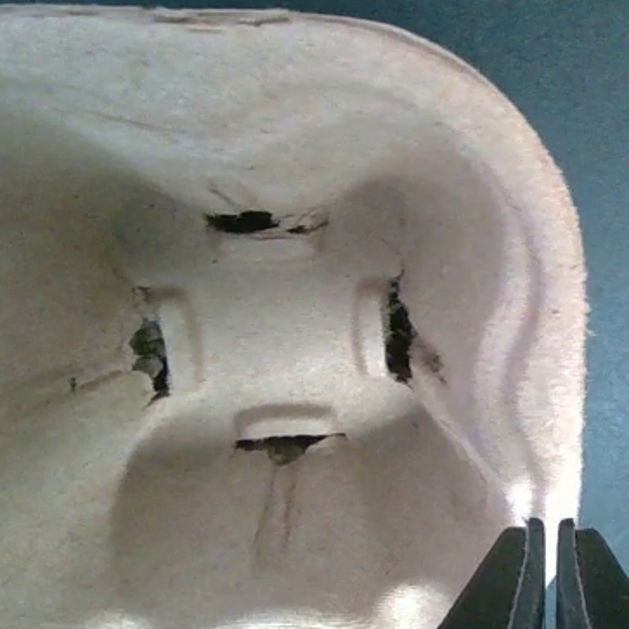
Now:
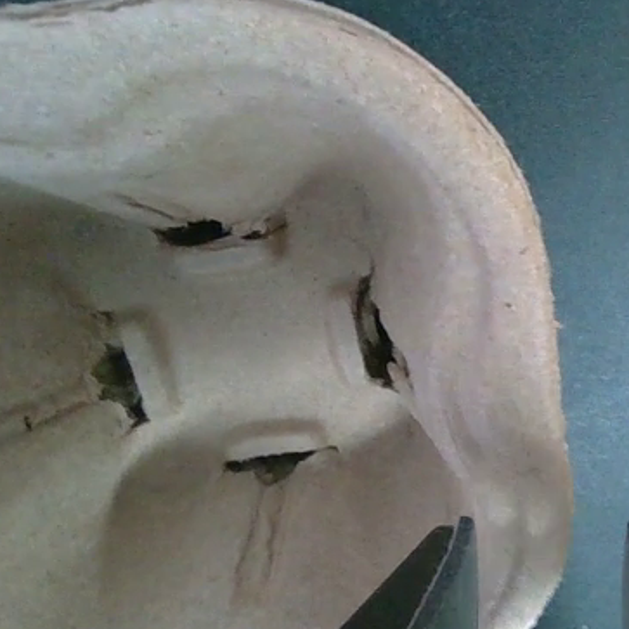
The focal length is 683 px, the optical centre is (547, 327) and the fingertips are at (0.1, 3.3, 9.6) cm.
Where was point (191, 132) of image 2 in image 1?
[300, 134]
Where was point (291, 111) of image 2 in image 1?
[386, 127]
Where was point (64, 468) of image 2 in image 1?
[95, 432]
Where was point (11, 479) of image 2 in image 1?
[52, 436]
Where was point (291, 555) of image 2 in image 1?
[307, 529]
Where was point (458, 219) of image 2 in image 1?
[520, 234]
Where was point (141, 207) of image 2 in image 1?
[216, 193]
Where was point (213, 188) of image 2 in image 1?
[290, 183]
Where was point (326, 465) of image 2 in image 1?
[335, 450]
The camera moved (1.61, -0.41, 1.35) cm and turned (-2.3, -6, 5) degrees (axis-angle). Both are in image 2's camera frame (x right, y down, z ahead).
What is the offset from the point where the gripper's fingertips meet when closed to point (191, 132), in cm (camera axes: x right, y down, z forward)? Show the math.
In image 1: (300, 134)
Lens distortion: small
Without the rotation = (300, 134) rotated by (2.3, 6, -5) degrees = (359, 130)
Shift in x = 359 - 191 = 168 px
Pixels from centre = 359 - 547 = -188 px
Depth = (focal length × move right - pixels from centre × move ahead) / shift = (683 × 1.61 - (-188) × 1.35) / 168 = (1099.63 - (-253.8)) / 168 = 1353.43 / 168 = 8.1 cm
Right of the camera = (x - centre x) × depth / focal length = (191 - 547) × 8.1 / 683 = -4.2 cm
Down from the camera = (y - centre y) × depth / focal length = (132 - 327) × 8.1 / 683 = -2.3 cm
From the fingertips = (right, down, depth) - fingertips = (-4.2, -2.3, 8.1) - (0.1, 3.3, 9.6) = (-4.3, -5.6, -1.5) cm
Between the fingers? no
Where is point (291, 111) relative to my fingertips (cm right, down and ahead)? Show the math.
In image 1: (386, 127)
Lens distortion: small
Without the rotation = (386, 127) rotated by (2.3, 6, -5) degrees = (441, 113)
Shift in x = 441 - 291 = 150 px
Pixels from centre = 441 - 547 = -106 px
Depth = (focal length × move right - pixels from centre × move ahead) / shift = (683 × 1.61 - (-106) × 1.35) / 150 = (1099.63 - (-143.1)) / 150 = 1242.73 / 150 = 8.3 cm
Right of the camera = (x - centre x) × depth / focal length = (291 - 547) × 8.3 / 683 = -3.1 cm
Down from the camera = (y - centre y) × depth / focal length = (111 - 327) × 8.3 / 683 = -2.6 cm
From the fingertips = (right, down, depth) - fingertips = (-3.1, -2.6, 8.3) - (0.1, 3.3, 9.6) = (-3.2, -5.9, -1.3) cm
Between the fingers? no
